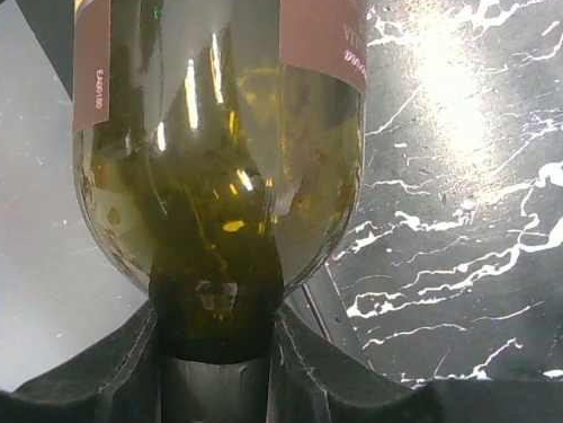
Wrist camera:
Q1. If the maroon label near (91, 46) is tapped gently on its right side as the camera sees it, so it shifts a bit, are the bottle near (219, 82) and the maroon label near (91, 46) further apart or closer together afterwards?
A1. Further apart.

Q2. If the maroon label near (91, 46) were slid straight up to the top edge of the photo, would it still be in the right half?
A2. No.

